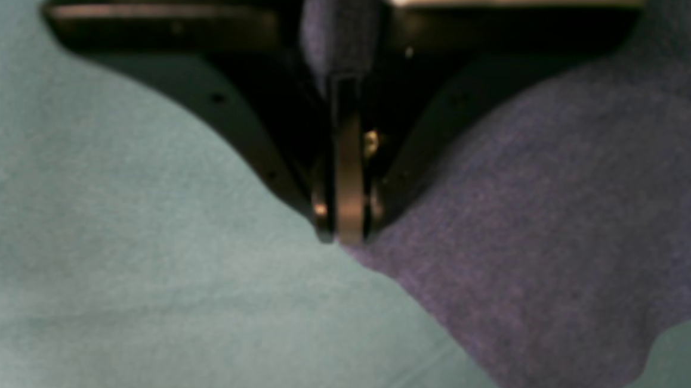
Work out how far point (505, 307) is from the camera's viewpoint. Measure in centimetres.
14.3 centimetres
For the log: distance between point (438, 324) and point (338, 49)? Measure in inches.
4.9 inches
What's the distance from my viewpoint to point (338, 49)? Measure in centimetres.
10.4 centimetres
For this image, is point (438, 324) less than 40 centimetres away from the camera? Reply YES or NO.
YES
